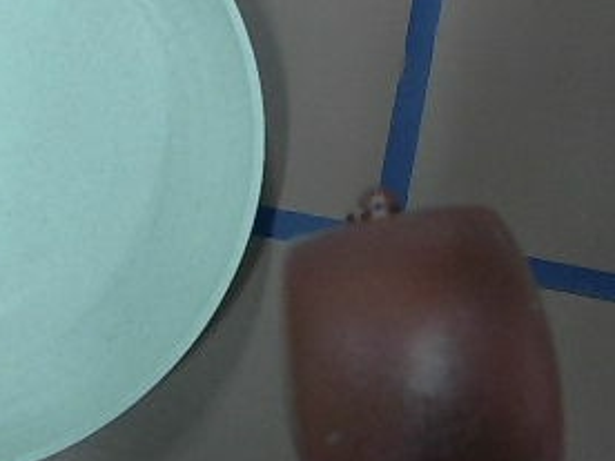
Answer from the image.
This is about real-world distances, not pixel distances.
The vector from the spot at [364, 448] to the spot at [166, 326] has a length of 18.3 cm.
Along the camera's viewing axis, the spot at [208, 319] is 30.2 cm out.
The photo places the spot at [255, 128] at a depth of 30.6 cm.
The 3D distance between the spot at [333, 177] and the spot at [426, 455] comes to 20.7 cm.
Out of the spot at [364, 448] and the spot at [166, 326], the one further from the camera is the spot at [166, 326].
